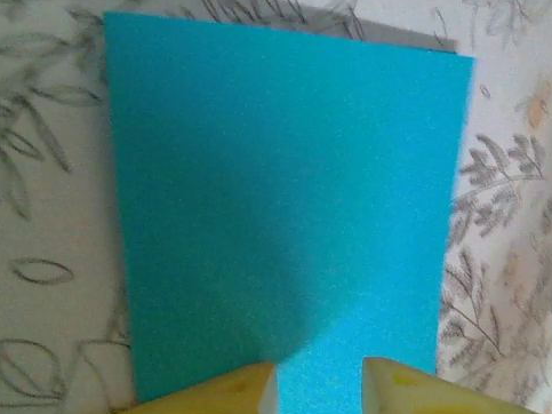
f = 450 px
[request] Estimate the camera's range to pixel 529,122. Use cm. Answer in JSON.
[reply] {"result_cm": 16.1}
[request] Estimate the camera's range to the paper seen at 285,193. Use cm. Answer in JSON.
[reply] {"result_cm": 8.6}
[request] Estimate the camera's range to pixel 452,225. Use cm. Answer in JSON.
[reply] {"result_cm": 13.6}
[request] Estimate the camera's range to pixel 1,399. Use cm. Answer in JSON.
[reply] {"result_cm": 6.3}
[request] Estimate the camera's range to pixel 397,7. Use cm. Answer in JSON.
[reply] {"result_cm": 10.2}
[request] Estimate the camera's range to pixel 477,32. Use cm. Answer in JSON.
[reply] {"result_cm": 12.6}
